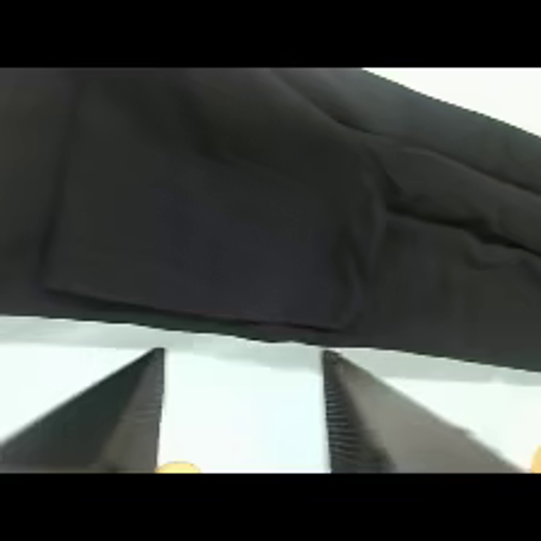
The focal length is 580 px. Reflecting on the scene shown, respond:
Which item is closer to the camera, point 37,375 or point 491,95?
point 37,375

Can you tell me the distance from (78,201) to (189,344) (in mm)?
101

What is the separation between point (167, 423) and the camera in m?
0.33

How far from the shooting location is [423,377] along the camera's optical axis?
1.321ft

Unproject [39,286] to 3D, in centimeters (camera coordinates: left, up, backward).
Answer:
(10.1, -0.3, -27.7)

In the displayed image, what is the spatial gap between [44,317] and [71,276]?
2.5cm

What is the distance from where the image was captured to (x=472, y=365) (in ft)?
1.38

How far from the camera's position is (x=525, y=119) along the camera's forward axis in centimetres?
42.0

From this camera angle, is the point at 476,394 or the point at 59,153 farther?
the point at 476,394

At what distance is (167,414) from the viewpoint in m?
0.33

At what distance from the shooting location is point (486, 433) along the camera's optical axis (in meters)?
0.43

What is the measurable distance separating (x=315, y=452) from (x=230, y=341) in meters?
0.10

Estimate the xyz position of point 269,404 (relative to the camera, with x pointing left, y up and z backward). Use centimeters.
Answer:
(-1.1, -7.6, -35.3)

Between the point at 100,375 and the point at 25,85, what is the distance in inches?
5.89

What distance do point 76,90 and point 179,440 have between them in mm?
195

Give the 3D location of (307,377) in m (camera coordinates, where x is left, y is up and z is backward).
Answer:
(-0.035, -0.061, -0.363)

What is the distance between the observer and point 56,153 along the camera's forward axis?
280mm

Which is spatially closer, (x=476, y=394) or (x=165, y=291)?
(x=165, y=291)

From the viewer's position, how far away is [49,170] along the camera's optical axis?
0.914ft

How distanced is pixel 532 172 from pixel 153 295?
0.29m

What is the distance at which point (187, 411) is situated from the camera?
13.03 inches
